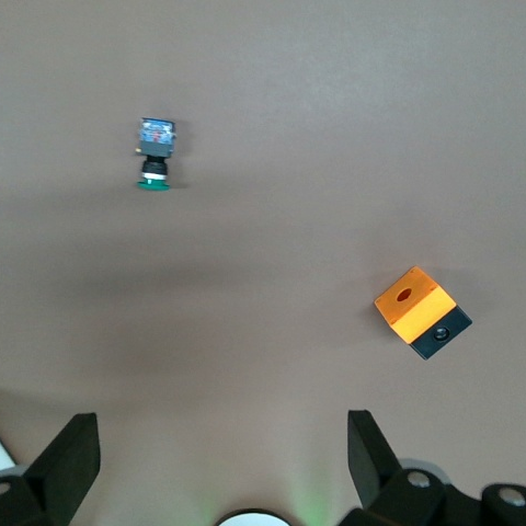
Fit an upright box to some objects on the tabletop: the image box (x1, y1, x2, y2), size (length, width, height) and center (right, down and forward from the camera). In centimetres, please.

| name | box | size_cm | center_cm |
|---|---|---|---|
| orange and black block | [375, 266, 471, 359] | [7.1, 7.0, 7.6] | [19.0, 5.6, 52.3] |

